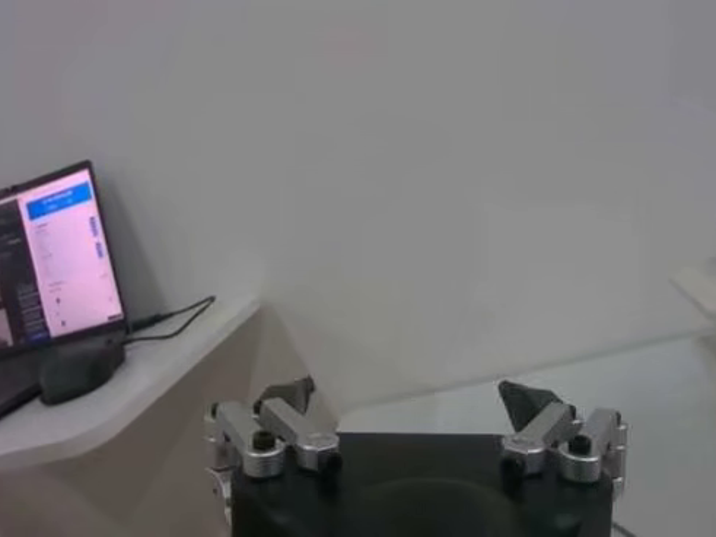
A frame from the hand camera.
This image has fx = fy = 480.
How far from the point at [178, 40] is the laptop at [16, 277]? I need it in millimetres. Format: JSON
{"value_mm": 419}
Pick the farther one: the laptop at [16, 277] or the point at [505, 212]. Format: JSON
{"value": "laptop at [16, 277]"}
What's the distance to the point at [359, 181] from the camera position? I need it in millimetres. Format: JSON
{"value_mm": 631}
